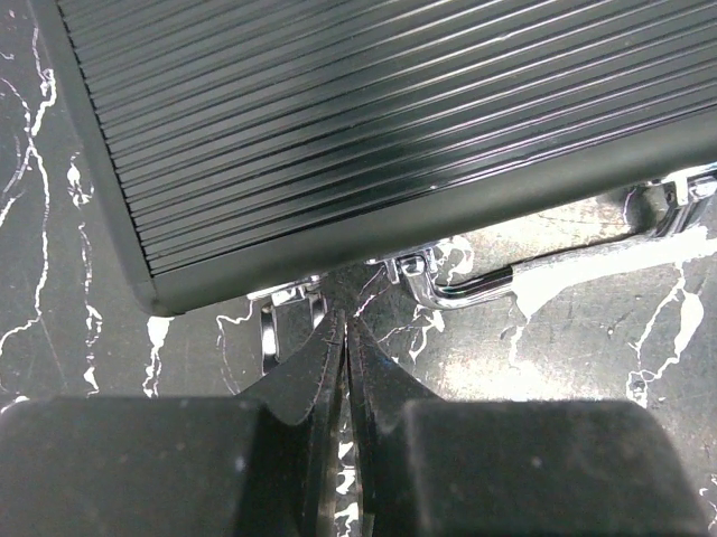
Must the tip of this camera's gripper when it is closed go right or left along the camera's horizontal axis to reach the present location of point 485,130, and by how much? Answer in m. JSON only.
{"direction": "right", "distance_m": 0.041}

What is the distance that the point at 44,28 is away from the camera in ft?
0.46

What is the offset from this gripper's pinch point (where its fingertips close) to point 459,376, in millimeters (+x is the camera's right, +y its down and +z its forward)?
(53, 30, 54)

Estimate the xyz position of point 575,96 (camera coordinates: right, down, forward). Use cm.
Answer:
(6.3, -4.9, 12.2)

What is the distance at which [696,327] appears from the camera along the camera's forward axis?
0.19 m

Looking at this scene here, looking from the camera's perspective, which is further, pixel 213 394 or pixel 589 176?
pixel 213 394

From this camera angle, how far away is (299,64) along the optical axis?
5.16 inches

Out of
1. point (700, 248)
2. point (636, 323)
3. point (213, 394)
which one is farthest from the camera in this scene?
point (213, 394)

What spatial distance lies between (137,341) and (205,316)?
4.1 centimetres

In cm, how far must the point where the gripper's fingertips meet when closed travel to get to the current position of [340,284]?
5.7

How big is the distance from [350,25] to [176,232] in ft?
0.28

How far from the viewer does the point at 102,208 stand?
0.15m

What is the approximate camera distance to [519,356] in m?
0.20

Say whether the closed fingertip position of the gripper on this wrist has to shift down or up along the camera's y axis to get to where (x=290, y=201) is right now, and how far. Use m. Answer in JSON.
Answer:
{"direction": "up", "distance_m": 0.040}

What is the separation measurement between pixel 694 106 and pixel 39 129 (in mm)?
267

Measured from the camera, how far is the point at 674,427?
0.107ft

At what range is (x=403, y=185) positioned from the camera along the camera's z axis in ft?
0.43

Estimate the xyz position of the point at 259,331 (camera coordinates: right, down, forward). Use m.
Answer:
(-0.044, 0.029, 0.215)

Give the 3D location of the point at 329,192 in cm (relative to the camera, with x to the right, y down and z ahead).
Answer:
(-0.6, -2.4, 13.4)

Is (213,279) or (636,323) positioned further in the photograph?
(636,323)

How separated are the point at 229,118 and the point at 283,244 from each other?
0.04 metres

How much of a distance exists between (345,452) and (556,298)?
124 millimetres

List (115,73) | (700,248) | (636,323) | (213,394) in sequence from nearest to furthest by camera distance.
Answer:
(115,73)
(700,248)
(636,323)
(213,394)

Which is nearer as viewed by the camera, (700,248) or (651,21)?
(651,21)

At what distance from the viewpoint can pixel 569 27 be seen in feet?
0.40

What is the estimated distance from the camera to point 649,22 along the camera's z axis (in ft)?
0.39

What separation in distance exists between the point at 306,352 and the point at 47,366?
20.1 centimetres
